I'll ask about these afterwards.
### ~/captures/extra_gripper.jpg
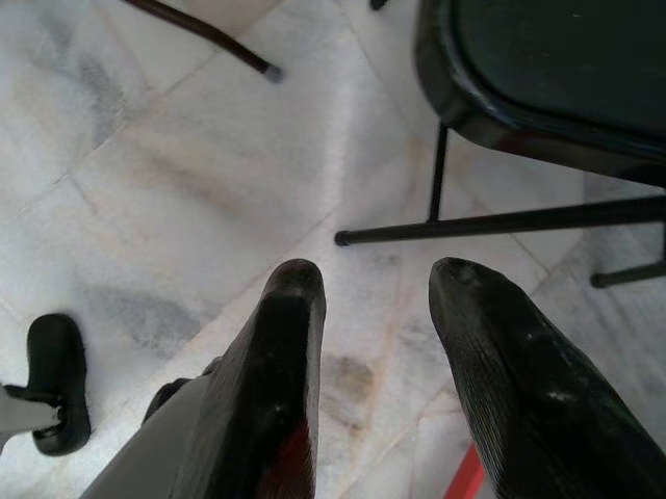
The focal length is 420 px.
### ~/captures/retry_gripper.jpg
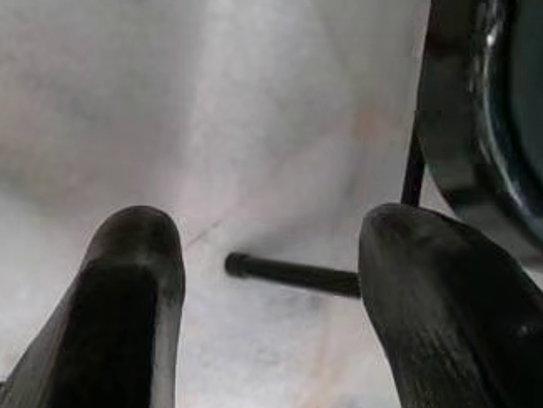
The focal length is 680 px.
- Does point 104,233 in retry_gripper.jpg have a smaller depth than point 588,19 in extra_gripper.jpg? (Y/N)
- Y
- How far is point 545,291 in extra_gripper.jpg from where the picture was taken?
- 69.4 cm
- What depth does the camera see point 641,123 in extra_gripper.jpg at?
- 24.8 cm
